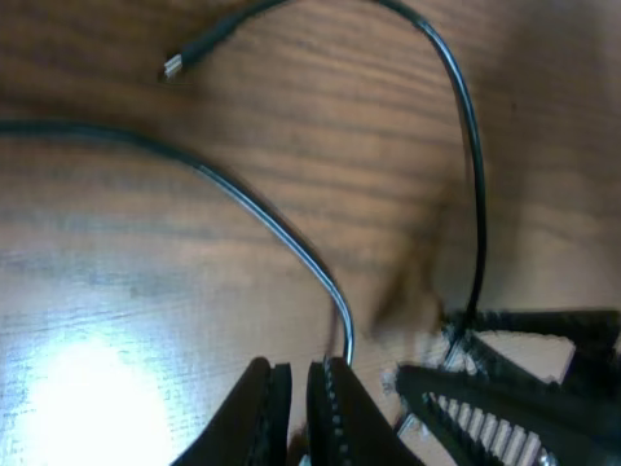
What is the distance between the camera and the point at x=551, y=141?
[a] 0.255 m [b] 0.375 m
a

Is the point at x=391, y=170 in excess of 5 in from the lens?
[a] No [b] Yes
b

